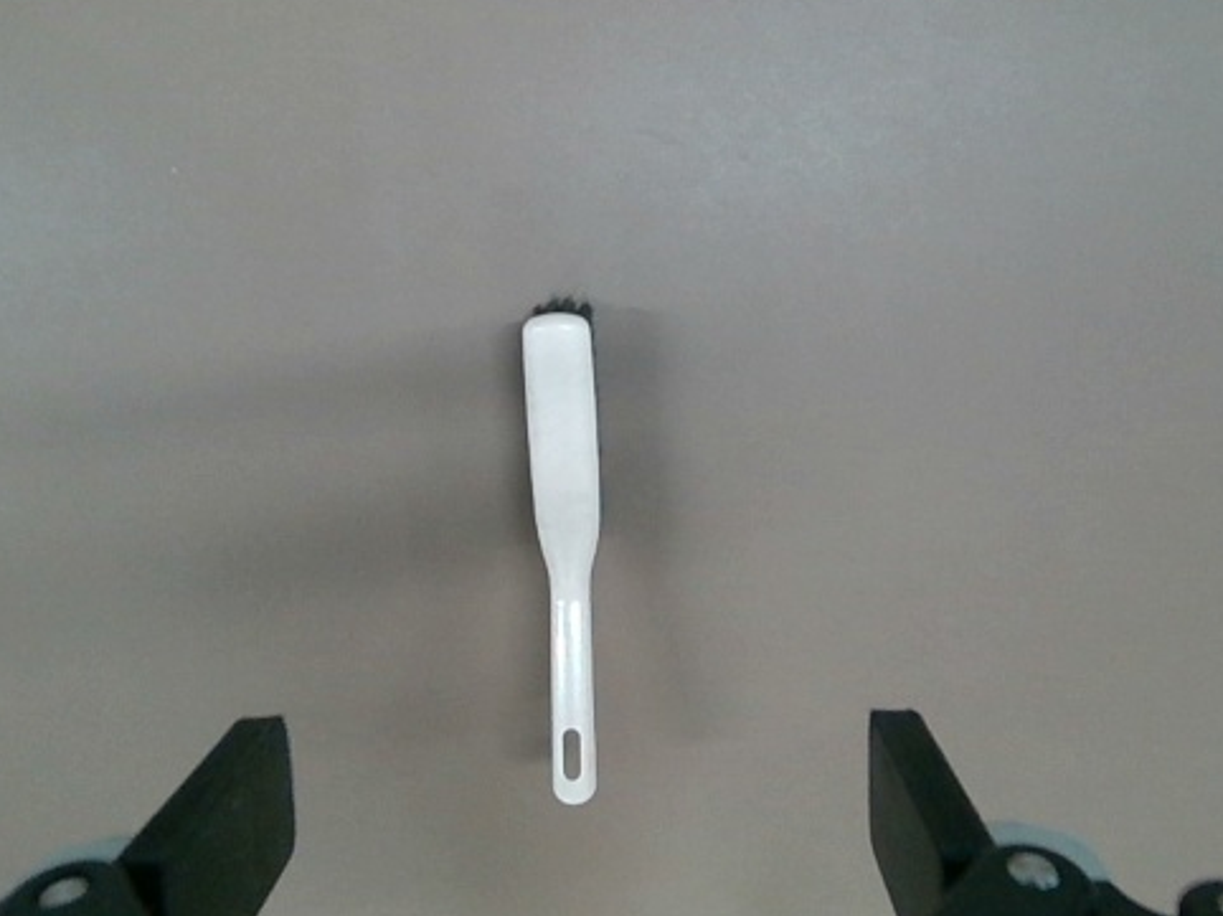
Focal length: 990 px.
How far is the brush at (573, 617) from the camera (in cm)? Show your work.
True size ≈ 29.1 cm
Edges: (555, 310), (584, 802)
Size in pixels = √((584 − 555)² + (802 − 310)²) = 493 px
Distance from the camera = focal length × true size / size in pixels = 990 × 29.1 / 493 = 58.4 cm
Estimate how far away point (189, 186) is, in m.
0.580
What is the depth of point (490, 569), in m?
0.624
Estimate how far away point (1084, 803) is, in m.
0.646
